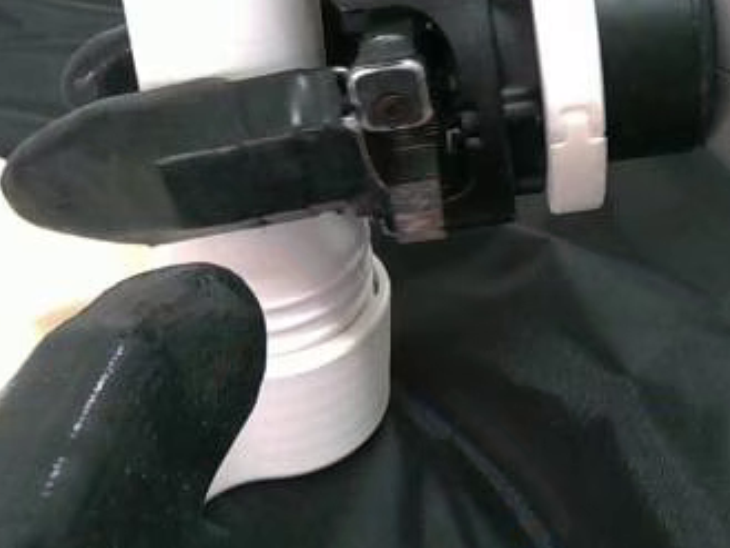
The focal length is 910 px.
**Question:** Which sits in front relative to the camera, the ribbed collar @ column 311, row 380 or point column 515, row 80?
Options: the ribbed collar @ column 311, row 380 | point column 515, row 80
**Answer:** point column 515, row 80

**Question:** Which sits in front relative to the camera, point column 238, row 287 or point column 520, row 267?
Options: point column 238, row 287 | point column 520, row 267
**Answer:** point column 238, row 287

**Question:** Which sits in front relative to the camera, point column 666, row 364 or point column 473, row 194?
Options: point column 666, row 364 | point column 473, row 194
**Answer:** point column 473, row 194

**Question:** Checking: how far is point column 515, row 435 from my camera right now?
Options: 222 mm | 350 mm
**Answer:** 222 mm

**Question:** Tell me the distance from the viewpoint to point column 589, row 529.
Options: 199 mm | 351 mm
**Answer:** 199 mm

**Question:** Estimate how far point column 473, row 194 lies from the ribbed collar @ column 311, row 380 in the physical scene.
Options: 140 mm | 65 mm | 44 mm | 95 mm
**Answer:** 65 mm

